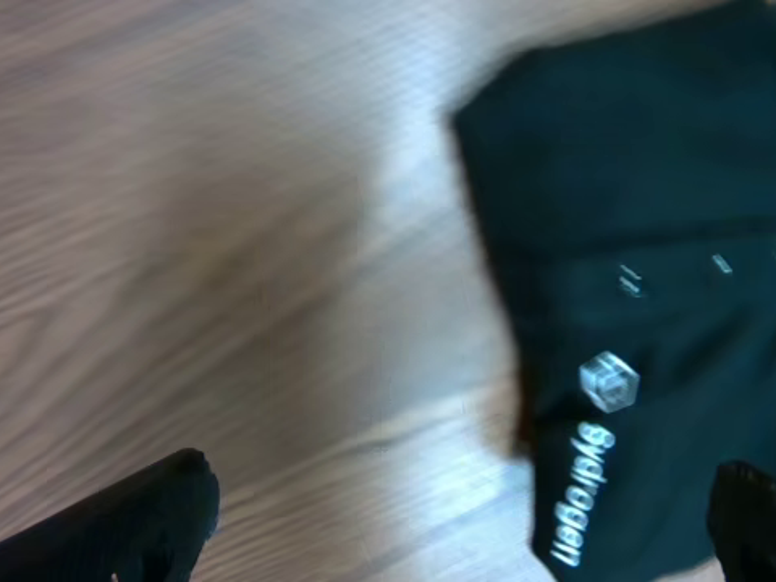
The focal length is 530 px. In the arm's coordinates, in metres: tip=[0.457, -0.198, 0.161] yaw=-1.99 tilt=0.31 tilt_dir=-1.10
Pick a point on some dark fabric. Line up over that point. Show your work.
Dark fabric: pixel (674, 144)
Going straight down, the gripper lands at: (394, 288)
Gap right in the picture ≈ 0.133 m
Gap up in the picture ≈ 0.069 m
Picture right, in the arm's axes = (cos(yaw), sin(yaw)) = (cos(-1.99), sin(-1.99)) = (-0.407, -0.913)
Picture up, in the arm's axes = (-sin(yaw), cos(yaw)) = (0.913, -0.407)
Move = gap right × picture right + gap up × picture up = 0.133 × (-0.407, -0.913) + 0.069 × (0.913, -0.407) = (0.009, -0.150) m
Goal = tip + move = (0.457, -0.198) + (0.009, -0.150) = (0.466, -0.348) m
Distance to move = √(0.009² + (-0.150)²) = 0.150 m
Lined up before moving (within 0.02 m)? 0.150 ≥ 0.02, so no
